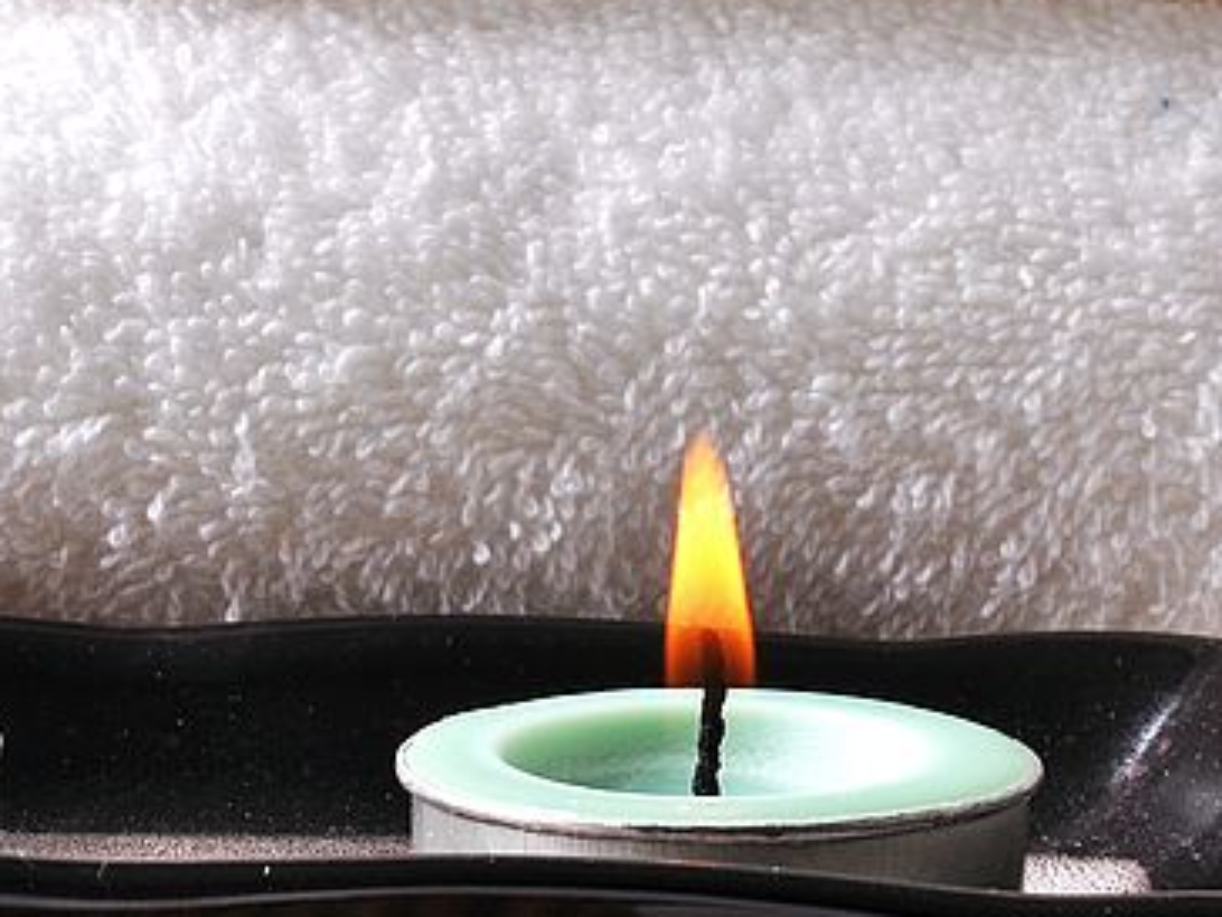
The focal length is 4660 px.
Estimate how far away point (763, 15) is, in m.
0.336
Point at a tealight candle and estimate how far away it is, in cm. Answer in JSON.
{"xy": [723, 757], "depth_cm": 28.6}
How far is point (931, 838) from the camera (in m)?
0.269
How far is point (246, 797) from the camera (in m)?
0.317
